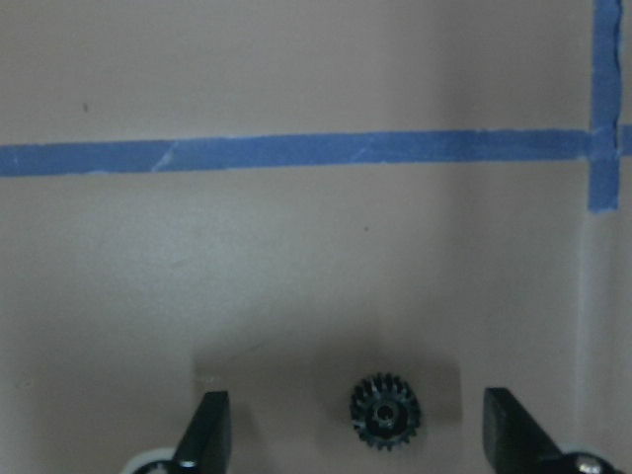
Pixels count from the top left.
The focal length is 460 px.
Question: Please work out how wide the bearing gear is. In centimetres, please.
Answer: 2.2 cm

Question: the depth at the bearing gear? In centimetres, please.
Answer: 14.7 cm

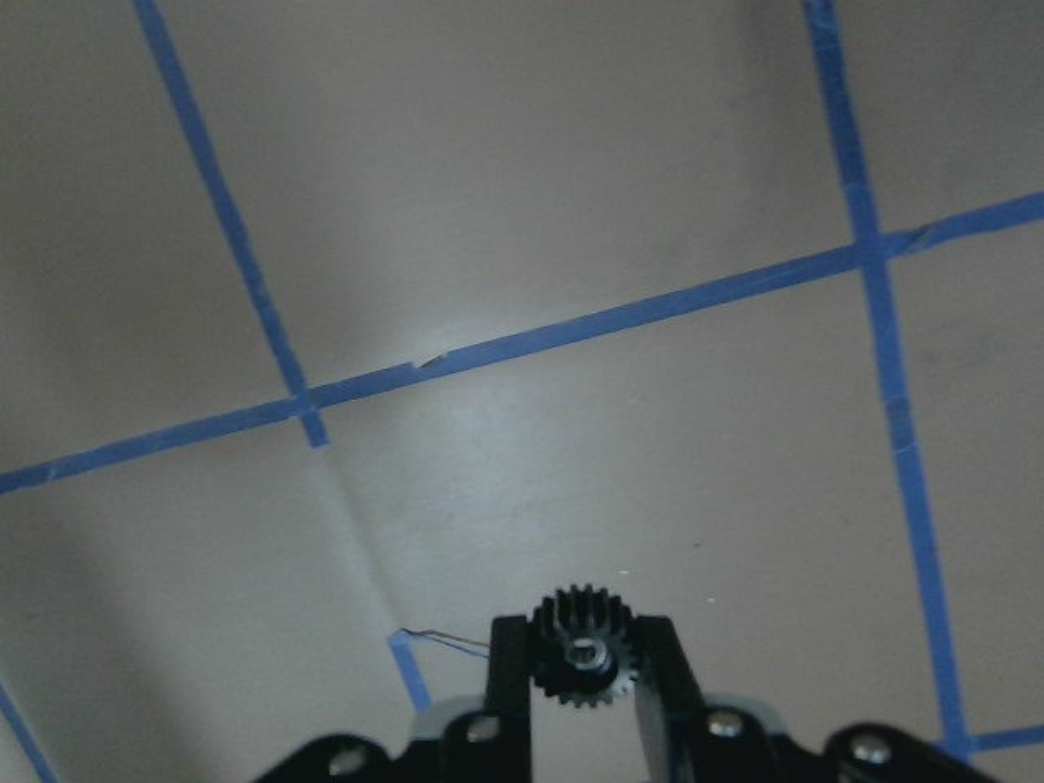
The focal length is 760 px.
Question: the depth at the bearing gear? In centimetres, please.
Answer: 13.8 cm

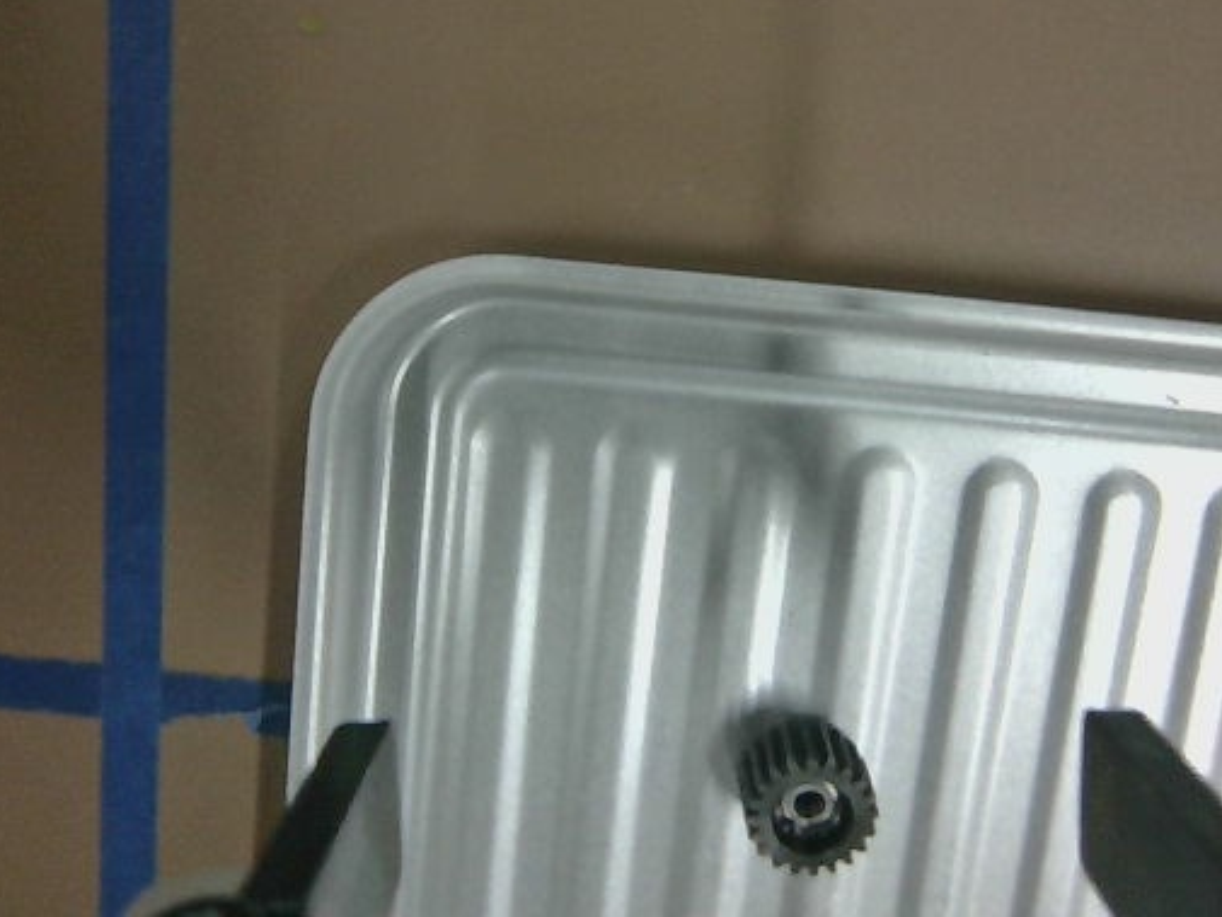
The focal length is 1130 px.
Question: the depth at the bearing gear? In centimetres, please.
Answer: 18.8 cm

